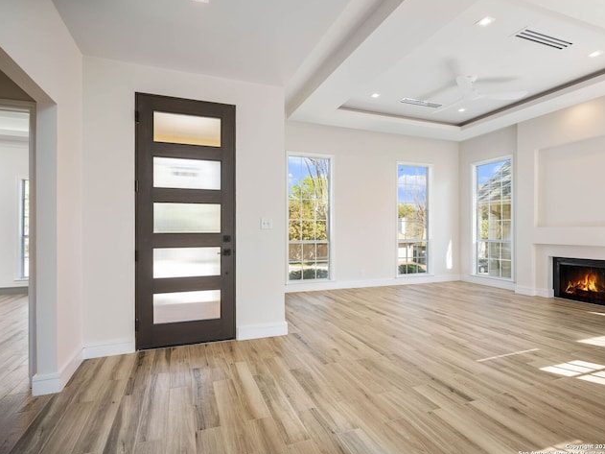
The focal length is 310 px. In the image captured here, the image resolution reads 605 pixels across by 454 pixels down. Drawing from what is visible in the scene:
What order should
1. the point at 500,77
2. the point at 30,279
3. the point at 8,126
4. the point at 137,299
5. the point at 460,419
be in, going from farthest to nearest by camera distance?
1. the point at 8,126
2. the point at 500,77
3. the point at 137,299
4. the point at 30,279
5. the point at 460,419

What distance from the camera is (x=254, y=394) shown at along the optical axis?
2.34 m

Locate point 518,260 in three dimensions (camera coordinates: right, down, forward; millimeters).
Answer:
(4185, 651, 6064)

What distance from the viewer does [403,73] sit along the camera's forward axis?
4.42m

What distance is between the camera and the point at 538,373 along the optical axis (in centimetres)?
264

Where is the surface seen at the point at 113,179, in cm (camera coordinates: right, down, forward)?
(-186, -47, 309)

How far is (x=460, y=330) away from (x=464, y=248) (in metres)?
4.16

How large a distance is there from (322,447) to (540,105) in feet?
19.6

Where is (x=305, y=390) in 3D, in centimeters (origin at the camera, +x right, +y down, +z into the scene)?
(2, 125, 240)

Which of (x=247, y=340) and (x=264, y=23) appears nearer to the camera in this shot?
(x=264, y=23)

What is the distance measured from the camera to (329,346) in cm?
331

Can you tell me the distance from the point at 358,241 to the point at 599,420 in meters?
4.75

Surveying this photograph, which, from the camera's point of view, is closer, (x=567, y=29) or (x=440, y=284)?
(x=567, y=29)

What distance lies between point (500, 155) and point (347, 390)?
247 inches

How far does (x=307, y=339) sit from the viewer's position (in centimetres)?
352

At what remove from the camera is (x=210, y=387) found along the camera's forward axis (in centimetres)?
244

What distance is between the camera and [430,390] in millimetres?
2378

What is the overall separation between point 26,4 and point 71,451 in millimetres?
2623

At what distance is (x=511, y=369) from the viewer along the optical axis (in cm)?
273

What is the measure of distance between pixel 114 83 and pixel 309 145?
12.2 ft

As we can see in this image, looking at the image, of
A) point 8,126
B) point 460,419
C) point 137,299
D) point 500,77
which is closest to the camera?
point 460,419

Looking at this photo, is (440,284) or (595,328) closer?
(595,328)

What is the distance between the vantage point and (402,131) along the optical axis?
6639mm
